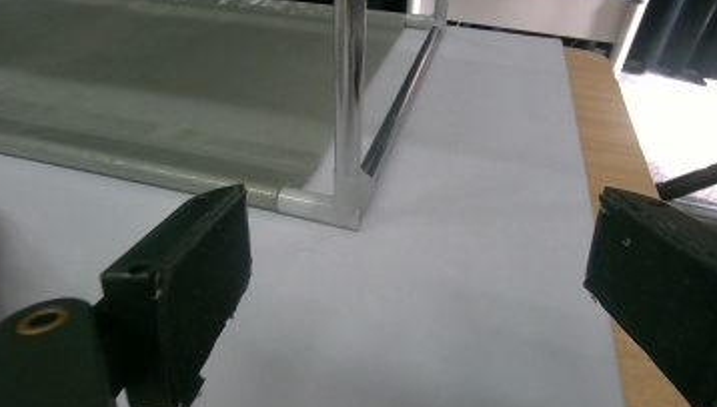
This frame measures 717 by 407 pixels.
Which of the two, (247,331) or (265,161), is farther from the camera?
(265,161)

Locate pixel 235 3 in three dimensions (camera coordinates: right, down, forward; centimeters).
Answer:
(-11.9, -19.4, 41.9)

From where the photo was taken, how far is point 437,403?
0.425 ft

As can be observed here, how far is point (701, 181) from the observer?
0.868 metres

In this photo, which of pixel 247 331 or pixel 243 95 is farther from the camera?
pixel 243 95

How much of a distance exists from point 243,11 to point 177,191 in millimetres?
267

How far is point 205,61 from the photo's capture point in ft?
1.031

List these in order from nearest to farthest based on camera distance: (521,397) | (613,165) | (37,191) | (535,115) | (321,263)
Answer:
1. (521,397)
2. (321,263)
3. (37,191)
4. (613,165)
5. (535,115)

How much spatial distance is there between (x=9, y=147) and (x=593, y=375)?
27.4 cm

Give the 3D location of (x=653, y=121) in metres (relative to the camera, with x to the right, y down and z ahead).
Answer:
(1.027, -0.285, 1.455)

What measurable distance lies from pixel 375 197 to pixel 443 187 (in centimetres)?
3.4

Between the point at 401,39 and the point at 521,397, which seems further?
the point at 401,39

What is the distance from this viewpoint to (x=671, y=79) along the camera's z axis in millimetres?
1601

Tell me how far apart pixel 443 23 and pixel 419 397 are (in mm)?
337

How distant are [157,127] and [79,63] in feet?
0.384

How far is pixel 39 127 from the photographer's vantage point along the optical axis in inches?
9.37

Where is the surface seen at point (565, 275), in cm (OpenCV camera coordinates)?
(8.1, 2.8, 16.8)

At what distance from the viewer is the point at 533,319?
0.500 feet

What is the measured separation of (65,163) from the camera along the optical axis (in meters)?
0.214

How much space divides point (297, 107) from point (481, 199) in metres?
0.127

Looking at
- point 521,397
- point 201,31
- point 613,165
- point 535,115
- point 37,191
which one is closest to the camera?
point 521,397

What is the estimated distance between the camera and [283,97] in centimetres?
27.5

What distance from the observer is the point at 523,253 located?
17.7 centimetres
